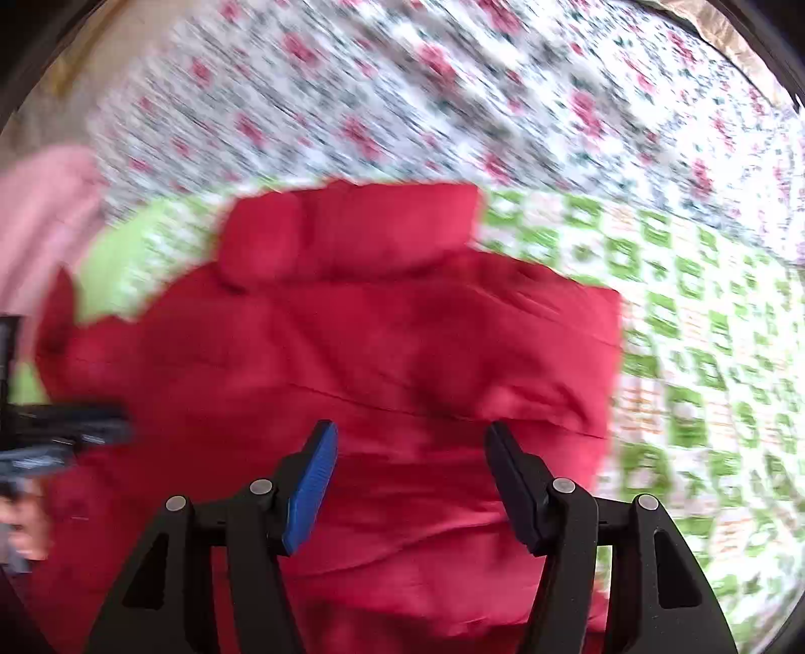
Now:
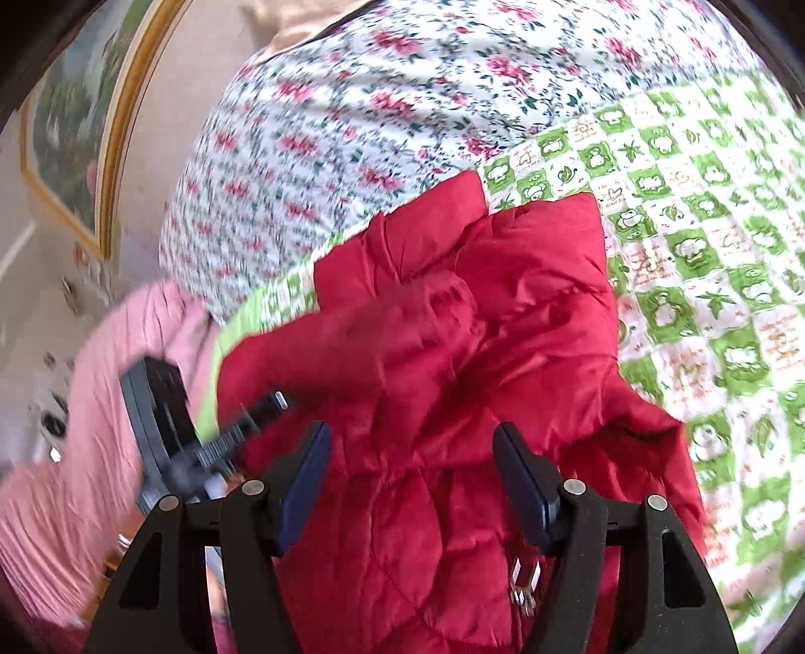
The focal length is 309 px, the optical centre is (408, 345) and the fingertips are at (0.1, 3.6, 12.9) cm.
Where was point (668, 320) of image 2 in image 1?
[644, 485]
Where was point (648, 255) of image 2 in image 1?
[644, 399]
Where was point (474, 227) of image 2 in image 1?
[455, 259]
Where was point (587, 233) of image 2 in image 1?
[607, 348]
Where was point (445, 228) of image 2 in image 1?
[417, 241]
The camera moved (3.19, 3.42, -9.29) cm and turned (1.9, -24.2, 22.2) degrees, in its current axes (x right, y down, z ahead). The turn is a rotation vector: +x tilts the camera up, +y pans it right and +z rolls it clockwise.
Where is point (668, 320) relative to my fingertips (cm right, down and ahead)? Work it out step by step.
Match in image 1: (644, 485)
Lens distortion: too large to triangulate
Depth by eye ~ 14.7 cm
Right of the camera ~ 16.9 cm
Down from the camera ~ -1.6 cm
Offset = (right, down, depth) - fingertips = (16.9, -1.6, 14.7) - (0.1, 3.6, 12.9) = (16.8, -5.2, 1.8) cm
Between the fingers? no
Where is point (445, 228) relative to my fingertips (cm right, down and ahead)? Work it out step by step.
Match in image 1: (417, 241)
Lens distortion: small
With the camera's turn undone = (417, 241) rotated by (-1.9, 24.2, -22.2) degrees = (510, 223)
Disparity in x = 510 - 445 = 65 px
Pixels from centre = 510 - 408 = 102 px
Depth = (focal length * move right - pixels from centre * move ahead) / disparity = (309 * 3.19 - 102 * (-9.29)) / 65 = (985.71 - (-947.58)) / 65 = 1933.29 / 65 = 29.7 cm
Right of the camera ~ 3.7 cm
Down from the camera ~ -11.8 cm
Offset = (right, down, depth) - fingertips = (3.7, -11.8, 29.7) - (0.1, 3.6, 12.9) = (3.6, -15.4, 16.8) cm
Between the fingers? no
